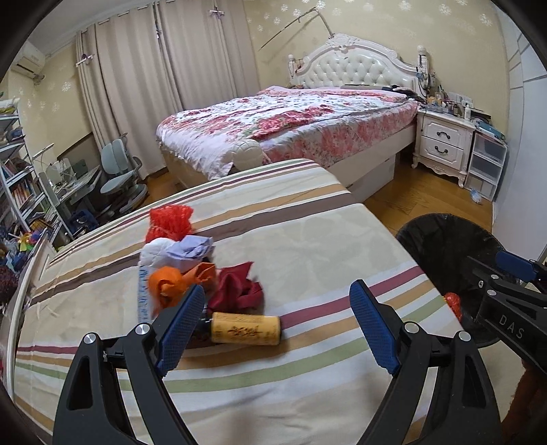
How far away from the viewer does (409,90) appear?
126.4 cm

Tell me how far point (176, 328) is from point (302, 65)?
10.142 ft

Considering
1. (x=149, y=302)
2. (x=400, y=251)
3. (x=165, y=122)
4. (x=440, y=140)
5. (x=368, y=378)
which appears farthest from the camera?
(x=165, y=122)

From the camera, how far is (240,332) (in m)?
0.133

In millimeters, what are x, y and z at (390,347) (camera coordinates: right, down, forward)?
(43, 45, 62)

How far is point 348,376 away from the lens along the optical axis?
0.118m

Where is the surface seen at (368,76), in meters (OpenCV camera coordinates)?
(0.970, -1.610, 1.612)

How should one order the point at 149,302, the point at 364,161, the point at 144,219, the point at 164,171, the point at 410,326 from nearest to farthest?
the point at 410,326 < the point at 149,302 < the point at 144,219 < the point at 364,161 < the point at 164,171

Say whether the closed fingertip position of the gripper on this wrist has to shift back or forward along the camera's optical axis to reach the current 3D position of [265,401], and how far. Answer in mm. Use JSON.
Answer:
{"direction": "back", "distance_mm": 18}

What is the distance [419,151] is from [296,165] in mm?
1656

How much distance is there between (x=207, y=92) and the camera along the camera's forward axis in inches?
90.63

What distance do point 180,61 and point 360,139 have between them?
2.574 metres

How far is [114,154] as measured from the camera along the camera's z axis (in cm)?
170.1

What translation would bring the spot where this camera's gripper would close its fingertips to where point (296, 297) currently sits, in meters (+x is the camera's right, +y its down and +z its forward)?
(0.018, 0.025, 0.049)

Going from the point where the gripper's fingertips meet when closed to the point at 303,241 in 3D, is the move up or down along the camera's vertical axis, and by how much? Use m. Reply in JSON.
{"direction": "up", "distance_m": 0.022}

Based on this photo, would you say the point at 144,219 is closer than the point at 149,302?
No

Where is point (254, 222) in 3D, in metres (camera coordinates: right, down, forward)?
(-0.028, -0.010, 0.272)

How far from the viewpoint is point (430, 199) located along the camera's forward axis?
3.931ft

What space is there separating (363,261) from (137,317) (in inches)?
9.88

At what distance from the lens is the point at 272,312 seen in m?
0.171

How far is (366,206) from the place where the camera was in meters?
1.249

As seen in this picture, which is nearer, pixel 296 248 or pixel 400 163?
pixel 296 248

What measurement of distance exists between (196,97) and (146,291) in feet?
9.649

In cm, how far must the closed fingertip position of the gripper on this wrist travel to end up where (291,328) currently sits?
5.3

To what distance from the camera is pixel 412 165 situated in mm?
1532

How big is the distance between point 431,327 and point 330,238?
0.144 meters
